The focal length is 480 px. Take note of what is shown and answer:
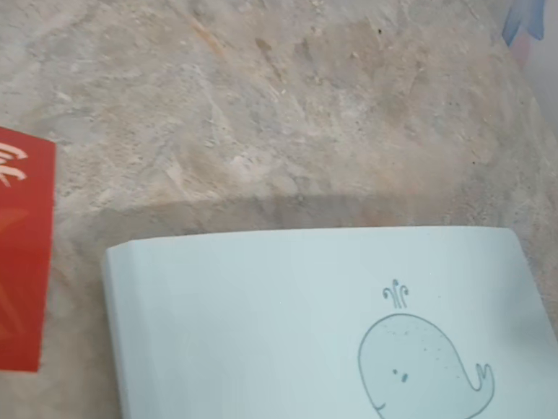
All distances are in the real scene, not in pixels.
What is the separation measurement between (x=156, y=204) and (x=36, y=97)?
6.5cm

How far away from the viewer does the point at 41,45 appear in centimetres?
21.7

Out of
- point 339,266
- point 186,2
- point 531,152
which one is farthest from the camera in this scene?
point 531,152

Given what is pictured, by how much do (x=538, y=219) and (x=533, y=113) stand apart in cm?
13.8

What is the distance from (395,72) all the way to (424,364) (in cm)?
25.3

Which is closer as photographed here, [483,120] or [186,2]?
[186,2]

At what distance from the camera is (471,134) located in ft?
1.450

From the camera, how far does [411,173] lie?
358mm

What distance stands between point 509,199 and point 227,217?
0.949 ft

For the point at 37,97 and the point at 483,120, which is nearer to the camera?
the point at 37,97

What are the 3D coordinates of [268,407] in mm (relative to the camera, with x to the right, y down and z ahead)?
(-4, 66, 165)

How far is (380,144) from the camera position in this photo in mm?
350

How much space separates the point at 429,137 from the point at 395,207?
9.1cm

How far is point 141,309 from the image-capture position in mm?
160

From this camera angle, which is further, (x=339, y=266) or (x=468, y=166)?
(x=468, y=166)

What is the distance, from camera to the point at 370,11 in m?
0.428

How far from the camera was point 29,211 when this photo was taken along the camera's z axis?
17.3 cm

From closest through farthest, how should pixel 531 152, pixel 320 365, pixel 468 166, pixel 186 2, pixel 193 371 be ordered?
pixel 193 371 < pixel 320 365 < pixel 186 2 < pixel 468 166 < pixel 531 152

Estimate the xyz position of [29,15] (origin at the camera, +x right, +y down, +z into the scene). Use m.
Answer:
(-0.115, -0.081, 0.221)

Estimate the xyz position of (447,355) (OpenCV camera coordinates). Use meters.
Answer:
(0.073, 0.062, 0.220)

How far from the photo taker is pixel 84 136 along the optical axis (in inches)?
8.25

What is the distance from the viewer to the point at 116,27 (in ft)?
0.821

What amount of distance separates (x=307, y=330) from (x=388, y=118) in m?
0.220
